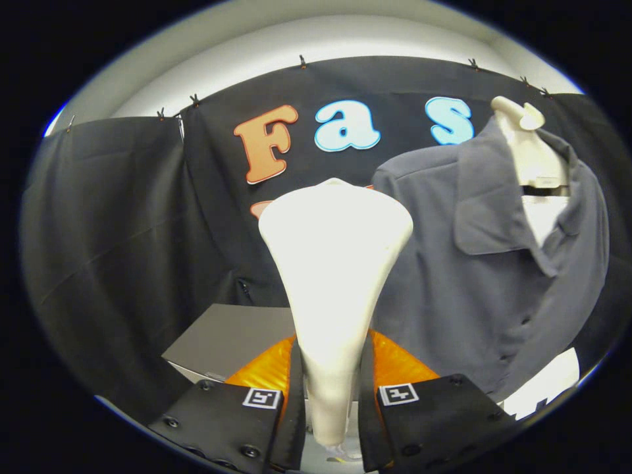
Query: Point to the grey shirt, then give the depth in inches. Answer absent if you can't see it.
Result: (496, 263), 6.2 inches
